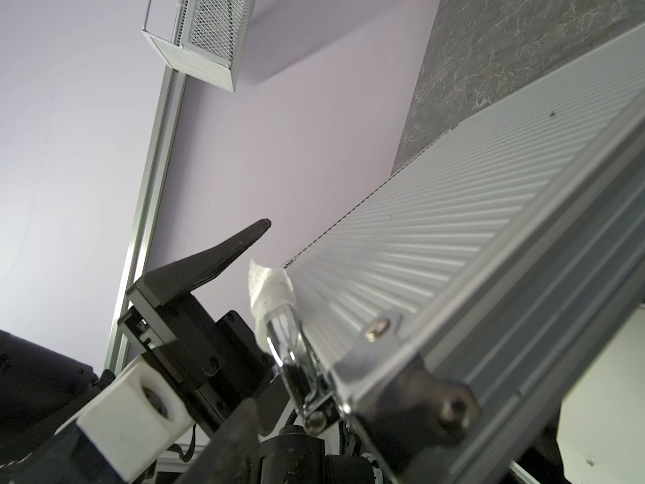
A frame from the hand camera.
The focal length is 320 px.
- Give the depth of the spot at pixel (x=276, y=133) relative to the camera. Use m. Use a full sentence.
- Measured from the camera, the spot at pixel (x=276, y=133) is 0.574 metres away.
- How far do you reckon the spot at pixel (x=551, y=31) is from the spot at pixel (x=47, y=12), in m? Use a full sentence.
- Measured point to point, the spot at pixel (x=551, y=31) and the spot at pixel (x=47, y=12) are 0.668 metres apart.
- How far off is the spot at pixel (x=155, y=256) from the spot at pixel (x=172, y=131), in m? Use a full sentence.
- Between the spot at pixel (x=172, y=131) and the spot at pixel (x=155, y=256), the distance is 0.205 metres.
